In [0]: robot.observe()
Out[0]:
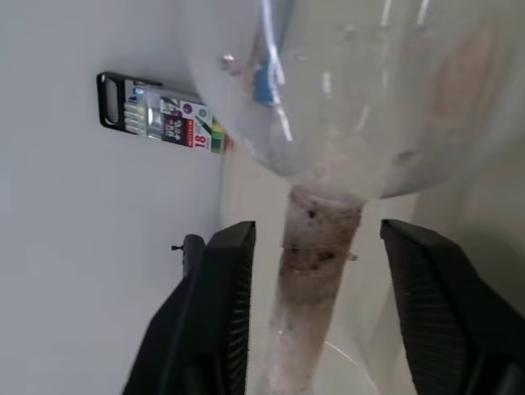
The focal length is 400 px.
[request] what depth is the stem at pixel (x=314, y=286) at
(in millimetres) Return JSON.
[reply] {"estimate_mm": 97}
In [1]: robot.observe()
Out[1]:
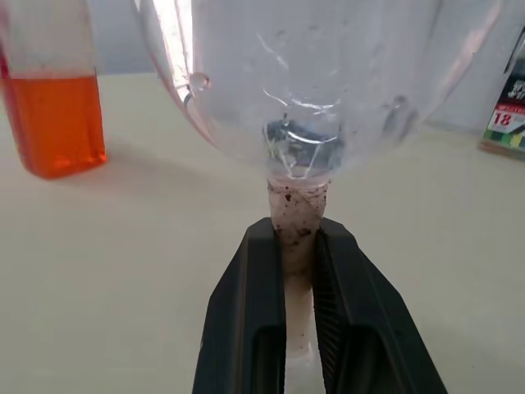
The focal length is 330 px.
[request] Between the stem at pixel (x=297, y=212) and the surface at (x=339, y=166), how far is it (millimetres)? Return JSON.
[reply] {"estimate_mm": 15}
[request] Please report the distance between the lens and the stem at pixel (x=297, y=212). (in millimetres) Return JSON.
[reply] {"estimate_mm": 77}
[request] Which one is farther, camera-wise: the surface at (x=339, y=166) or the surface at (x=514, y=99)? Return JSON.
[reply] {"estimate": "surface at (x=514, y=99)"}
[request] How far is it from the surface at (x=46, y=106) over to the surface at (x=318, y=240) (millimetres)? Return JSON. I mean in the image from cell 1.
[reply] {"estimate_mm": 241}
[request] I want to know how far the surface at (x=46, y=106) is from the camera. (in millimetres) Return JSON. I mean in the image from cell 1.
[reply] {"estimate_mm": 232}
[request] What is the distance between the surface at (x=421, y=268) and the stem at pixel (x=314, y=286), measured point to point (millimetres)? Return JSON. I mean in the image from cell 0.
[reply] {"estimate_mm": 33}
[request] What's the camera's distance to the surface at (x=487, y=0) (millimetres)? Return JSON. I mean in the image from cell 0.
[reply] {"estimate_mm": 62}
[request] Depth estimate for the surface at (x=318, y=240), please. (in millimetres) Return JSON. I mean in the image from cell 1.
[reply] {"estimate_mm": 80}
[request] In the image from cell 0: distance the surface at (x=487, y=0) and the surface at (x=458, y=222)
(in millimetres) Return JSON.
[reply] {"estimate_mm": 45}
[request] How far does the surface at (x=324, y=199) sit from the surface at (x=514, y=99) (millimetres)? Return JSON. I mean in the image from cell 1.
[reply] {"estimate_mm": 479}
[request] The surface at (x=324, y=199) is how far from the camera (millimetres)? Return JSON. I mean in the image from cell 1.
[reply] {"estimate_mm": 78}
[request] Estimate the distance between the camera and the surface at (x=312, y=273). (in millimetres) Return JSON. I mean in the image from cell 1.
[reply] {"estimate_mm": 84}
